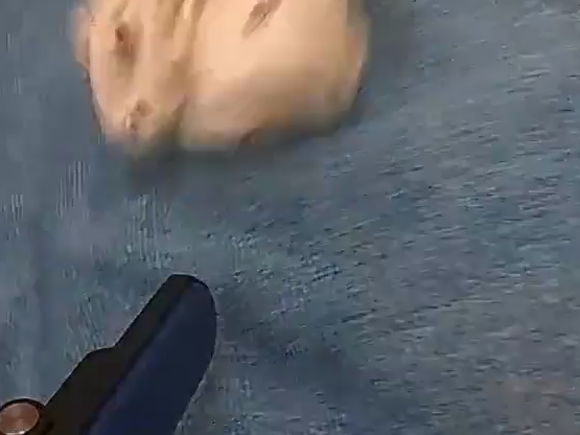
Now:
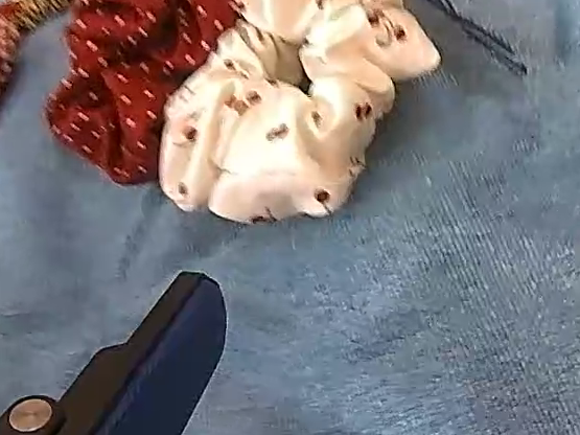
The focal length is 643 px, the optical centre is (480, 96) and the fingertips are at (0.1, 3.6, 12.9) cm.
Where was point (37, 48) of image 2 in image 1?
out of view
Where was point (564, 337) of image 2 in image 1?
out of view
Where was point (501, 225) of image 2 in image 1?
[566, 167]
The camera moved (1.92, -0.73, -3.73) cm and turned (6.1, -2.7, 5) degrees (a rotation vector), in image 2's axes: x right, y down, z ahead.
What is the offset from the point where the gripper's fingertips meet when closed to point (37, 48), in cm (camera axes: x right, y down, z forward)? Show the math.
Same point in image 1: out of view, so can't triangulate
Depth by eye ≈ 22.4 cm
Right of the camera ≈ -18.8 cm
Down from the camera ≈ -2.0 cm
From the fingertips = (right, down, depth) − fingertips = (-18.8, -2.0, 22.4) − (0.1, 3.6, 12.9) = (-18.9, -5.6, 9.5) cm
Would closing now pinch that exact spot? no
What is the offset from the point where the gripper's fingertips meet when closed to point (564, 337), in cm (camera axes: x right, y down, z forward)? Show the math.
Same point in image 1: out of view, so can't triangulate
Depth by eye ≈ 13.9 cm
Right of the camera ≈ 1.9 cm
Down from the camera ≈ 5.5 cm
From the fingertips = (right, down, depth) − fingertips = (1.9, 5.5, 13.9) − (0.1, 3.6, 12.9) = (1.8, 1.9, 1.0) cm
Would closing now pinch that exact spot? no
